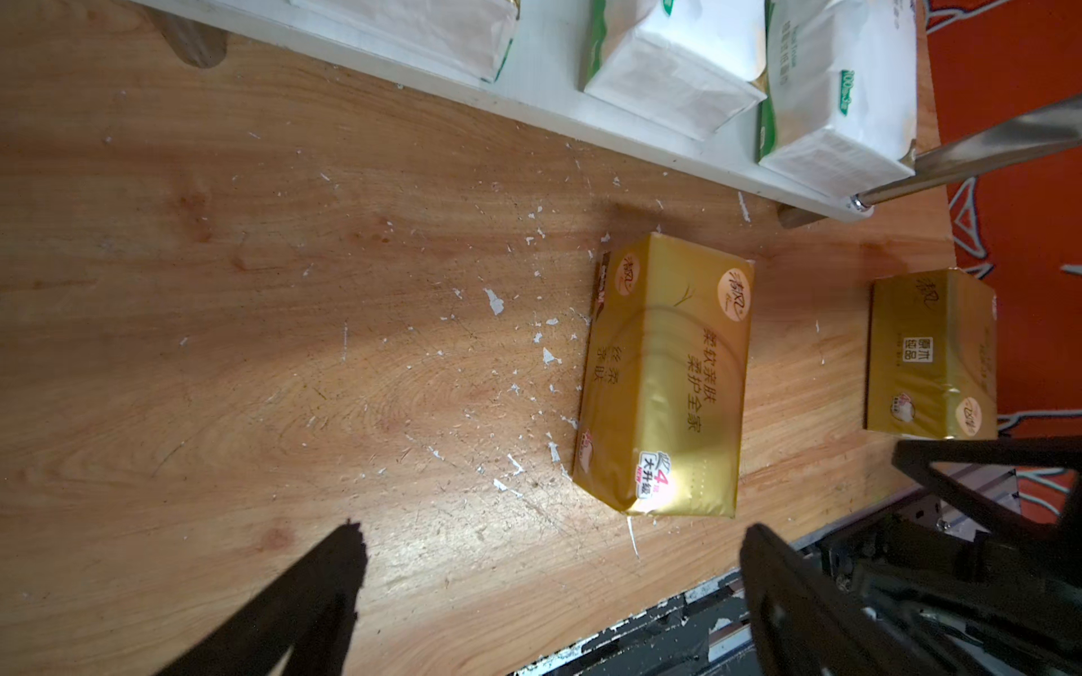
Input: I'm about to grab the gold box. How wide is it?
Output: around 10.4 cm
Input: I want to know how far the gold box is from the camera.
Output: around 22.1 cm
